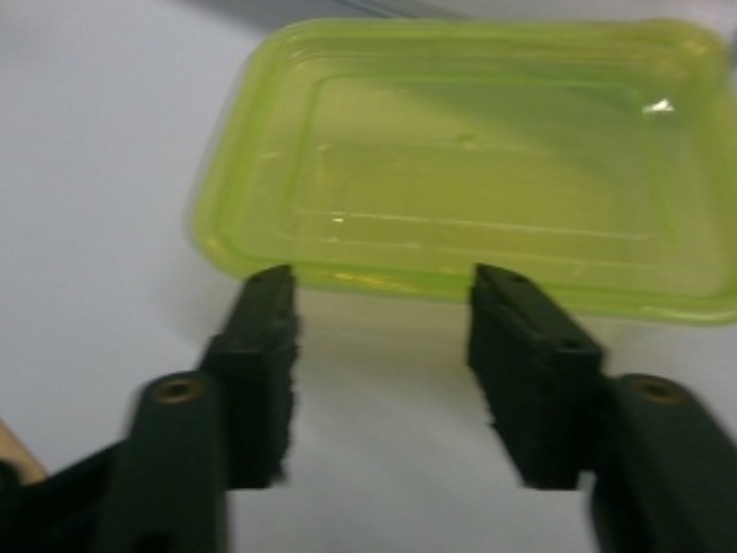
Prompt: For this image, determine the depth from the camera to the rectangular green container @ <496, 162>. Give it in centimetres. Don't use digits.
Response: twenty-one centimetres

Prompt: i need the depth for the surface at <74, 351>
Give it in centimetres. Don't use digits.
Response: eighteen centimetres

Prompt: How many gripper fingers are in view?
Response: There are two gripper fingers in view.

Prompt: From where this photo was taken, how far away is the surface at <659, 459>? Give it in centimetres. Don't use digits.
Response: six centimetres

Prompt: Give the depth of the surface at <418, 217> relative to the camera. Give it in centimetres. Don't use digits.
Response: twenty centimetres

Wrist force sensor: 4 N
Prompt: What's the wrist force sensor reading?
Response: 4 N

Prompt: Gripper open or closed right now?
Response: Open

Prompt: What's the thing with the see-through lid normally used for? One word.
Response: Storage

